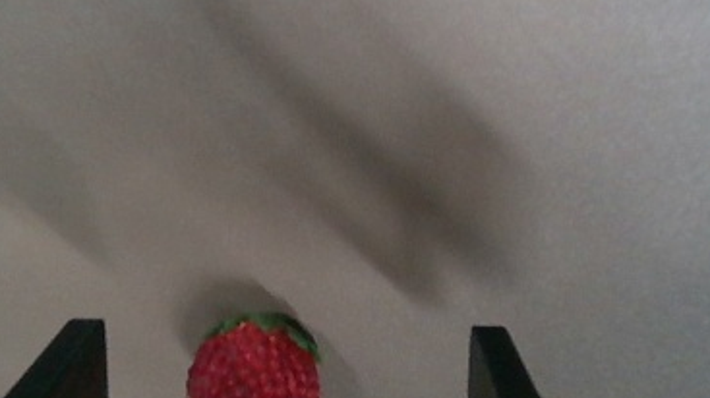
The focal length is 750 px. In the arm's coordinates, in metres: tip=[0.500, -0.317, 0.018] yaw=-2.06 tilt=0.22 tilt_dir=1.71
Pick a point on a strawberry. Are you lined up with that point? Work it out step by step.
Strawberry: pixel (254, 381)
Where the gripper would land: (306, 332)
Offset right in the picture ≈ -0.010 m
Offset up in the picture ≈ -0.007 m
Picture right, in the arm's axes = (cos(yaw), sin(yaw)) = (cos(-2.06), sin(-2.06)) = (-0.470, -0.883)
Picture up, in the arm's axes = (-sin(yaw), cos(yaw)) = (0.883, -0.470)
Move = offset right × picture right + offset up × picture up = -0.010 × (-0.470, -0.883) + (-0.007) × (0.883, -0.470) = (-0.001, 0.012) m
Target = tip + move = (0.500, -0.317) + (-0.001, 0.012) = (0.499, -0.305) m
Distance to move = √((-0.001)² + 0.012²) = 0.012 m
Lined up (within 0.02 m)? 0.012 < 0.02, so yes
